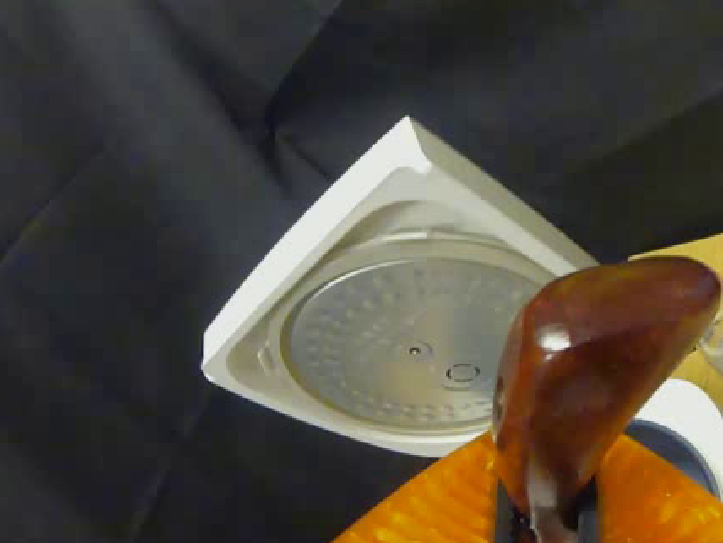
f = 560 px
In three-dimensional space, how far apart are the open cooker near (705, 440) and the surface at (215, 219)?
80.7 centimeters
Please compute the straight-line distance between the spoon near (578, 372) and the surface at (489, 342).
23.6 centimeters
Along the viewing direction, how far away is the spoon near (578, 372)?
6.9 centimeters
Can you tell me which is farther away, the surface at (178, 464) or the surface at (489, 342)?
the surface at (178, 464)
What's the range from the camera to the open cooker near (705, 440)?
24.8 centimeters
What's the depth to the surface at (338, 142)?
75.4 centimeters
